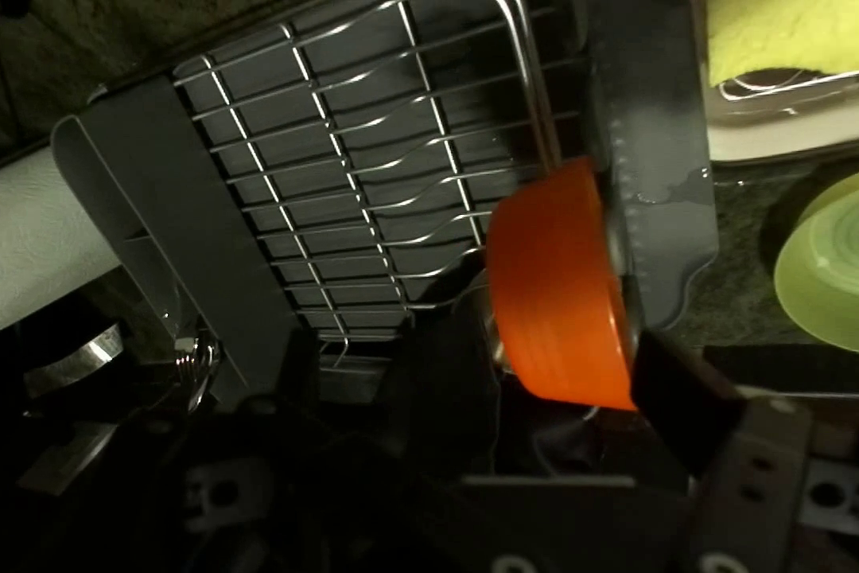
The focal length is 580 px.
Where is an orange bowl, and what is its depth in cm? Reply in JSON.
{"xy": [554, 283], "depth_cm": 23.2}
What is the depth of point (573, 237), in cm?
23.2
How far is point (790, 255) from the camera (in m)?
0.362
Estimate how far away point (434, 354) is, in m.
0.432
